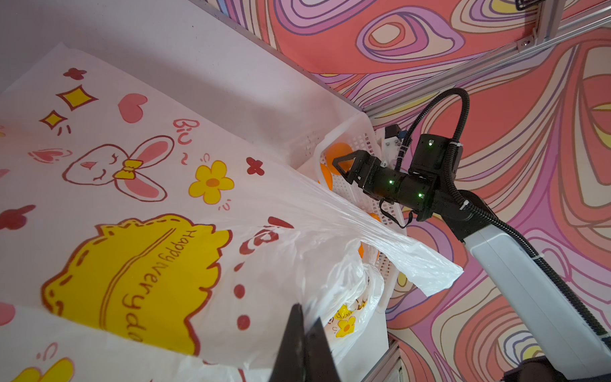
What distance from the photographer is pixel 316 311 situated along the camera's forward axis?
91mm

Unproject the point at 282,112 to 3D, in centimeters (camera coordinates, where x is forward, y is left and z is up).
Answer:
(48.1, 4.9, 15.8)

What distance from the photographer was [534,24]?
1.709 ft

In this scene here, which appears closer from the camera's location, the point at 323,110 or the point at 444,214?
the point at 444,214

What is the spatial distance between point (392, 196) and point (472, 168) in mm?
344

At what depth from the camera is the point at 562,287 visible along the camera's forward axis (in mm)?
303

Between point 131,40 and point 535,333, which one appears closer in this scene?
point 131,40

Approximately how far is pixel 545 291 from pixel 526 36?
579 millimetres

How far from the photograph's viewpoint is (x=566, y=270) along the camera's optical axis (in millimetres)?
498

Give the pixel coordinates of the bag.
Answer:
[264, 272]

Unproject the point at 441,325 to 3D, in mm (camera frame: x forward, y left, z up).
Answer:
(643, -386, -357)

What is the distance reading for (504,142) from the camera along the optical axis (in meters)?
0.585

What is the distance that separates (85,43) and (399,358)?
3.178 ft

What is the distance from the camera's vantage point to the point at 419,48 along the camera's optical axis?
0.570 m

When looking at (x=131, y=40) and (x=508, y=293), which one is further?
(x=508, y=293)

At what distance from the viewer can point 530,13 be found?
49.6cm

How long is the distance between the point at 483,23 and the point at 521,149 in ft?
0.963

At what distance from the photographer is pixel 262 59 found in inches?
18.11
